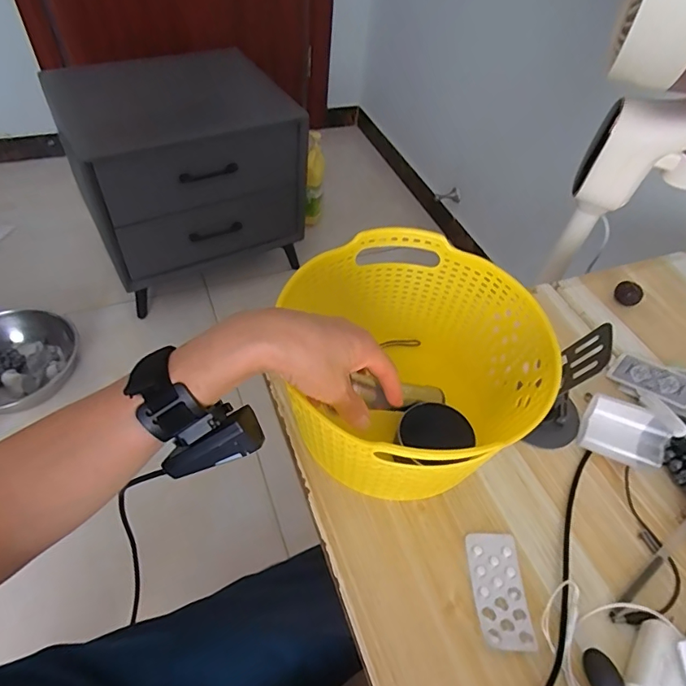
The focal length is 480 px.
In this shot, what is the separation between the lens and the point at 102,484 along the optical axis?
1.013 ft

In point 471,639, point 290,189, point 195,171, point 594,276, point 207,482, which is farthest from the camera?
point 290,189

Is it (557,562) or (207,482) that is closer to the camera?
(557,562)

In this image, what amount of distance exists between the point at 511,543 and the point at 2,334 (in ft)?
3.72

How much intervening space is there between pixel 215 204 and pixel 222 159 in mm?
111

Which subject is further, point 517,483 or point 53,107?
point 53,107

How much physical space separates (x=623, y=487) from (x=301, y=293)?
1.165ft

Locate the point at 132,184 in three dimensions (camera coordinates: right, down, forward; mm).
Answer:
(-409, -309, 933)

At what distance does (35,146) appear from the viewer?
1506 millimetres

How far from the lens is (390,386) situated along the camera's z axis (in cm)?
40.6

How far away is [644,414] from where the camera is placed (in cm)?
47.0

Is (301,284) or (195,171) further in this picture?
(195,171)

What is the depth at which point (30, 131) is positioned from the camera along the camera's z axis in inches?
56.40

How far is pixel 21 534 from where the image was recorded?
292 mm

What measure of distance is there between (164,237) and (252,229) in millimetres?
198

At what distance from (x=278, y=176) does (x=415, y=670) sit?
0.96m

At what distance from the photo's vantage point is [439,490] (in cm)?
44.2

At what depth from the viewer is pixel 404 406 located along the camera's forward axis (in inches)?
17.62

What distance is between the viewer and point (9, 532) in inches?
11.31

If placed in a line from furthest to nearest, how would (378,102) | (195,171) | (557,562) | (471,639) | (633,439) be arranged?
(378,102)
(195,171)
(633,439)
(557,562)
(471,639)

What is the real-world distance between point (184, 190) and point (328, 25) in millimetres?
912

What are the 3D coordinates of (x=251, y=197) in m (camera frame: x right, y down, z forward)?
(-0.206, -0.329, 1.082)

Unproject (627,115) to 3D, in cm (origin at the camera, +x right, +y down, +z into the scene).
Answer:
(36.0, -28.8, 60.8)
